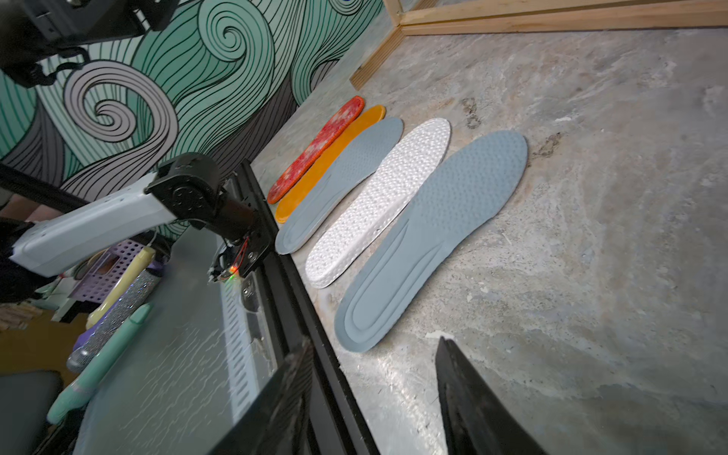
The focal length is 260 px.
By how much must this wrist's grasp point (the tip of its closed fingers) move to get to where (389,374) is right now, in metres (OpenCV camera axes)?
(0.015, 0.059, 0.106)

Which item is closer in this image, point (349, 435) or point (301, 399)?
point (301, 399)

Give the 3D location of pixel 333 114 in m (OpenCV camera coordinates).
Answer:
(-0.074, -0.206, 0.512)

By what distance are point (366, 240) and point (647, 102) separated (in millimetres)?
253

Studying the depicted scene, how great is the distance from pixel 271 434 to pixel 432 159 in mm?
272

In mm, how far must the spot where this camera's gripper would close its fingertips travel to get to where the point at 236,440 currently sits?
52

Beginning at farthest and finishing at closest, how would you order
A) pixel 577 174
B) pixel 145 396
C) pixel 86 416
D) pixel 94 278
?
1. pixel 94 278
2. pixel 86 416
3. pixel 145 396
4. pixel 577 174

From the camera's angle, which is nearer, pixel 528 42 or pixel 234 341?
pixel 528 42

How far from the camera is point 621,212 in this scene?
0.548 ft

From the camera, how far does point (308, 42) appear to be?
66.2 cm

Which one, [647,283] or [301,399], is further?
[647,283]

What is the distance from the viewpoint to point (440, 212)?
246 millimetres

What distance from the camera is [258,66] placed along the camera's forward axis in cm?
63.9

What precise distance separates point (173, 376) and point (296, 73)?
667mm

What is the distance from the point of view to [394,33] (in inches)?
19.10

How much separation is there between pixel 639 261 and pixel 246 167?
2.399ft

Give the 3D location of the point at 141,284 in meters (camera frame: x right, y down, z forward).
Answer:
(-0.538, 0.130, 0.600)

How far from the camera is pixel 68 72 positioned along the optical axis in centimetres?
50.1

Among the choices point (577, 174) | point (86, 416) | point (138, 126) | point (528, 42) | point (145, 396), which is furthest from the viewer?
point (138, 126)

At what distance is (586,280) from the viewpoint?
0.160 m

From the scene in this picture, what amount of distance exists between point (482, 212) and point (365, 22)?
28.28 inches

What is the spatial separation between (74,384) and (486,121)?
33.77 inches

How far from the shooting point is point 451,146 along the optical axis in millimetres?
285

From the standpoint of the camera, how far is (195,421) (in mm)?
309

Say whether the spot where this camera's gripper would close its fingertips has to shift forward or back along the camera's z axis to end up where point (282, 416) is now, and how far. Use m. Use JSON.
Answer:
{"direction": "back", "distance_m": 0.027}

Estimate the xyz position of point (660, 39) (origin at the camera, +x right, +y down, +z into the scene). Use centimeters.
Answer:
(23.7, -14.2, 20.8)

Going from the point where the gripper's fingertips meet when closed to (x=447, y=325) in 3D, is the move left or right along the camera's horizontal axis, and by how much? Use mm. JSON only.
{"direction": "right", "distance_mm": 58}
